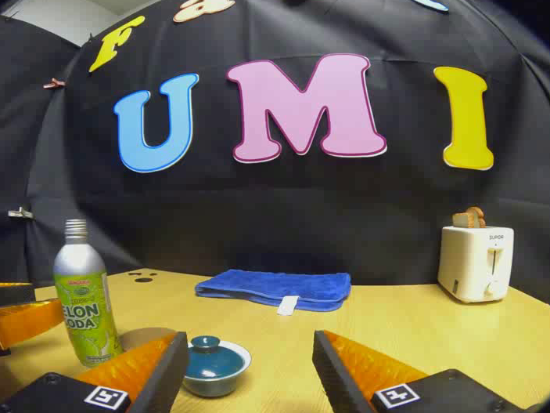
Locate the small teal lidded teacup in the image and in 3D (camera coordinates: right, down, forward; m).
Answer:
(215,363), at (-0.050, 0.156, 0.176)

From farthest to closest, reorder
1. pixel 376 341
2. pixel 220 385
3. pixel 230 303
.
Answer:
1. pixel 230 303
2. pixel 376 341
3. pixel 220 385

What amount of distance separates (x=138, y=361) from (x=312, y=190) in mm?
548

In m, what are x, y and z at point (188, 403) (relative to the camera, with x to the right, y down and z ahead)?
(-0.076, 0.208, 0.153)

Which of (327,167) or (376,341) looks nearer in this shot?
(376,341)

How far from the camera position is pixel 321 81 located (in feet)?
1.778

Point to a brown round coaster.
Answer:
[143, 337]

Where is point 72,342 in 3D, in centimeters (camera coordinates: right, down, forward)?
(-22.6, 16.9, 17.0)

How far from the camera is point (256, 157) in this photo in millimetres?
623

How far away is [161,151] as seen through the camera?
2.298 ft

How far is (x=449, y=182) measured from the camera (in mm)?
479

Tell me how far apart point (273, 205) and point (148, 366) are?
1.825ft

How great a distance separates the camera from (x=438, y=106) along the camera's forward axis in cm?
45.4

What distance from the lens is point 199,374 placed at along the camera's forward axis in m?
0.159

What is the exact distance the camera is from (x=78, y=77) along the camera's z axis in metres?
0.825

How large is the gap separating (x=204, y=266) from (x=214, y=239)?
0.364 ft

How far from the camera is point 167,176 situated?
0.711 meters

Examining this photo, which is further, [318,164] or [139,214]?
[139,214]

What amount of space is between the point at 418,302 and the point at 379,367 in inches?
16.81
